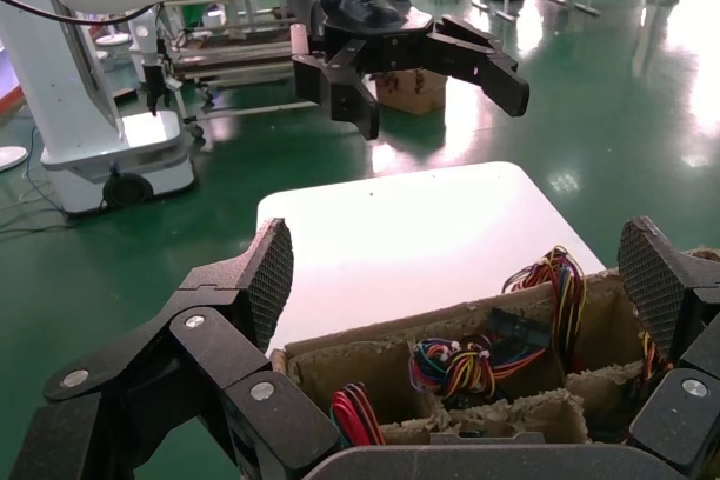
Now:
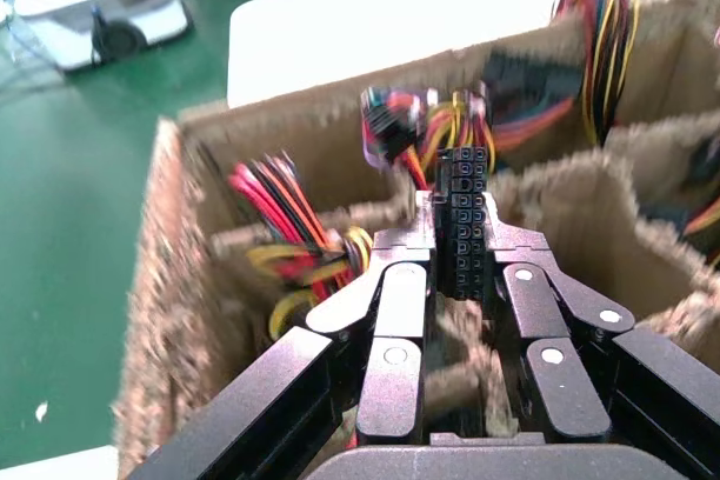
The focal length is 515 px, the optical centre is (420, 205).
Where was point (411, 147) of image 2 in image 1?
[442, 382]
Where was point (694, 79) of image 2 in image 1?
[626, 326]
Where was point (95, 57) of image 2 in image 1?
[103, 205]
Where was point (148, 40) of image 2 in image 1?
[155, 192]
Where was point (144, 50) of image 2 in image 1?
[149, 200]
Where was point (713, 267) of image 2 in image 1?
hidden
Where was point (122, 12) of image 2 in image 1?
[137, 167]
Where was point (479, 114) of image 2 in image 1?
[485, 358]
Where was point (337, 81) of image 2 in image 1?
[390, 321]
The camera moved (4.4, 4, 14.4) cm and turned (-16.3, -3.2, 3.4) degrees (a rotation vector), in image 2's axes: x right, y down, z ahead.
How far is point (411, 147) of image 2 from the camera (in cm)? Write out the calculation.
Same point in image 1: (442, 382)
Lens distortion: small
With the camera's turn undone = (442, 382) rotated by (16.3, 3.2, -3.4) degrees = (475, 227)
Disparity in y = 227 - 147 = 80 px
Pixels from centre = 227 - 205 = 22 px
Depth = (focal length * move down - pixels from centre * move ahead) / disparity = (515 * 4 - 22 * 14.4) / 80 = (2060 - 316.8) / 80 = 1743.2 / 80 = 21.8 cm
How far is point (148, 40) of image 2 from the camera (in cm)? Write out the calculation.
Same point in image 1: (155, 192)
Lens distortion: small
With the camera's turn undone = (155, 192) rotated by (16.3, 3.2, -3.4) degrees = (175, 58)
Disparity in x = 175 - 148 = 27 px
Pixels from centre = 175 - 420 = -245 px
Depth = (focal length * move right - pixels from centre * move ahead) / disparity = (515 * 4.4 - (-245) * 14.4) / 27 = (2266 - (-3528)) / 27 = 5794 / 27 = 214.6 cm
